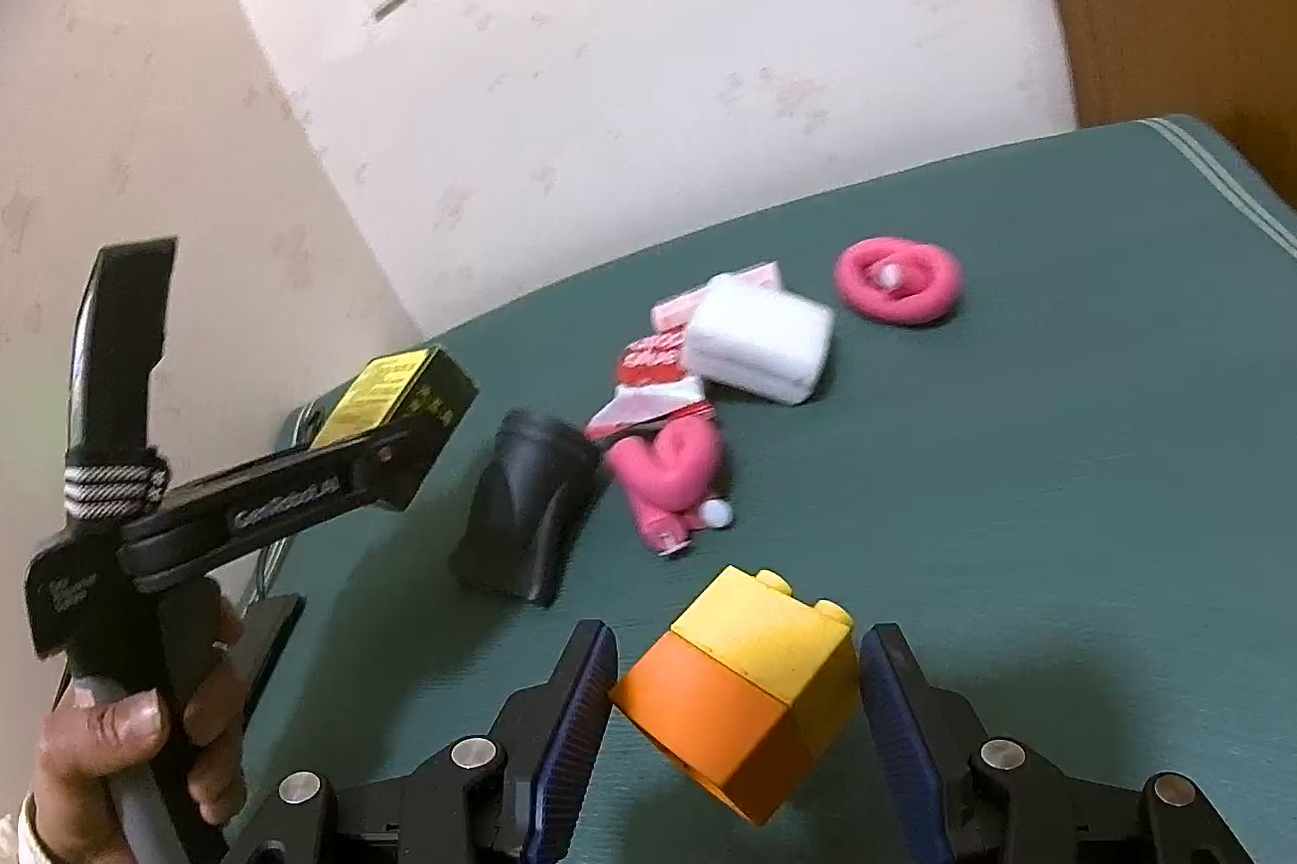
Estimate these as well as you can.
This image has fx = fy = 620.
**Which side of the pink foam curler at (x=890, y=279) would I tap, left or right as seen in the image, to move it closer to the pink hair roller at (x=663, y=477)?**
Right.

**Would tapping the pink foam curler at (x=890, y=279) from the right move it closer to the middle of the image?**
Yes.

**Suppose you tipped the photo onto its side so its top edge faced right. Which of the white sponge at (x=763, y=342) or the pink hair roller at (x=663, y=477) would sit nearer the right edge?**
The white sponge.

